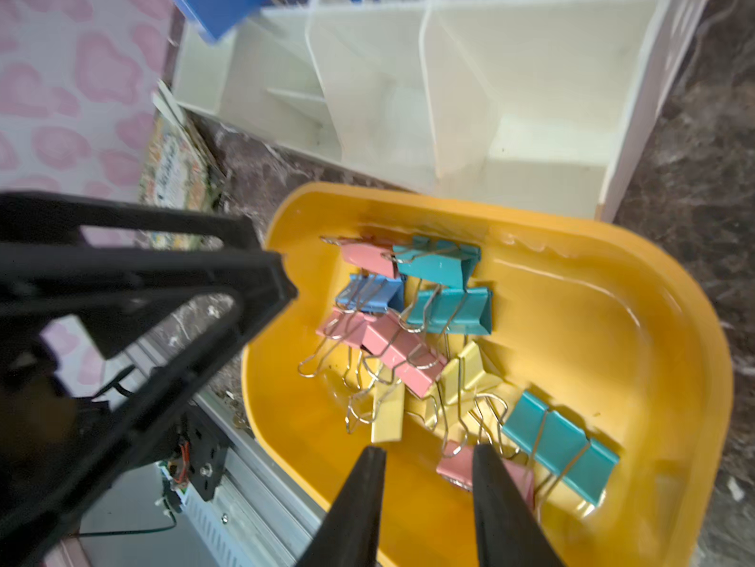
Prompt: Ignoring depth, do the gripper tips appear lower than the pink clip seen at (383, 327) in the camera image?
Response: Yes

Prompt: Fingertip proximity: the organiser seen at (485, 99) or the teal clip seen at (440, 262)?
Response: The teal clip

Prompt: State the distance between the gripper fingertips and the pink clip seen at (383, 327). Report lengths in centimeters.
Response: About 11.2cm

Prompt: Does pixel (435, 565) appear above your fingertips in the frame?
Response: No

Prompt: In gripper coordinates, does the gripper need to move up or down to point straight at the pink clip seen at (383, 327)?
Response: Down

